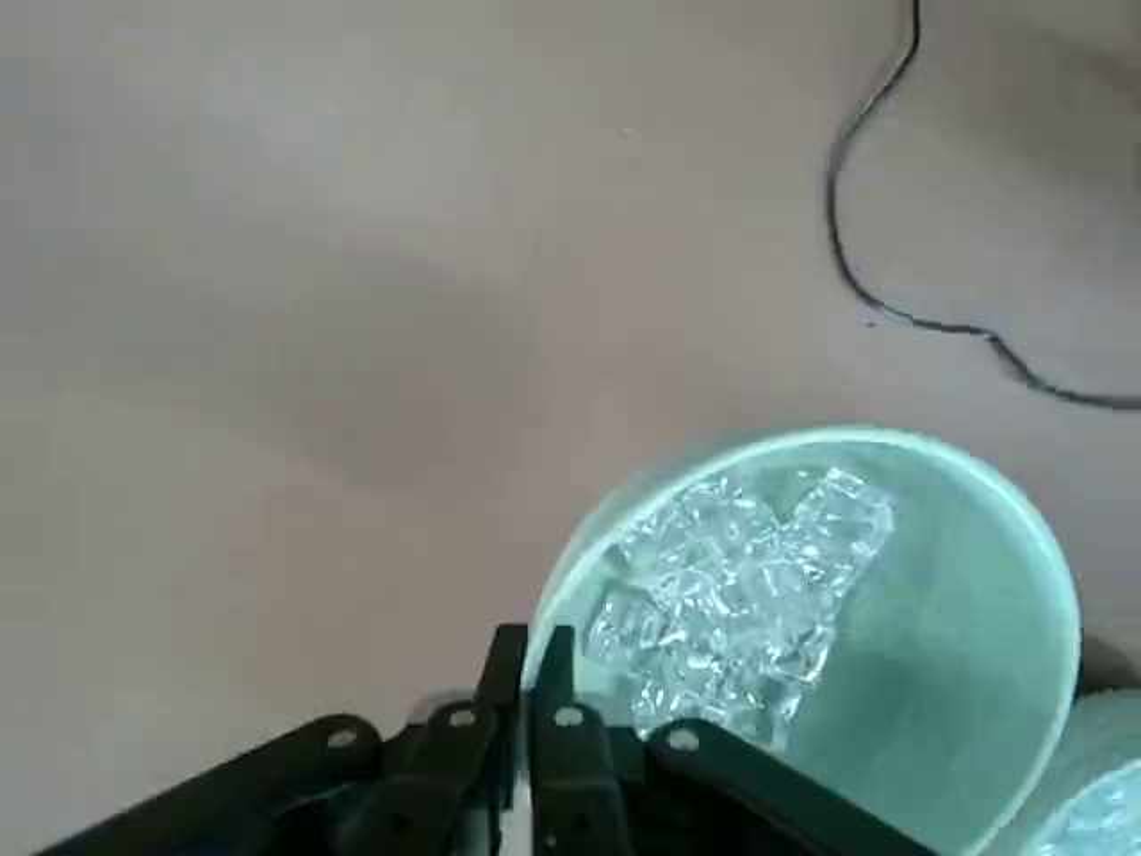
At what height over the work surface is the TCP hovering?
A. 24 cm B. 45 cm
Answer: A
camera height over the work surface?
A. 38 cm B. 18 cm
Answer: A
